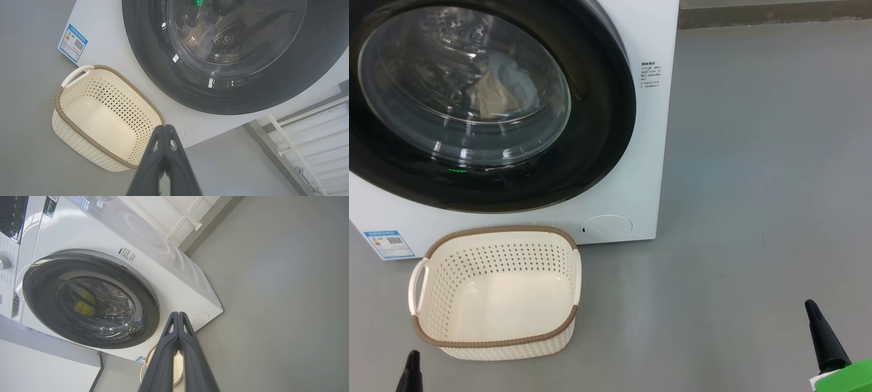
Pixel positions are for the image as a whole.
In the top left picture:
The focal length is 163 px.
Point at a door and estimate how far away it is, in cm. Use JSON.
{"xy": [321, 51], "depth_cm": 30.5}
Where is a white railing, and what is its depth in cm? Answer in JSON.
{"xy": [295, 151], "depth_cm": 132.1}
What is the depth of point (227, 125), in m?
0.515
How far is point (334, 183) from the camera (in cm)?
140.6
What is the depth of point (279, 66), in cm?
35.3
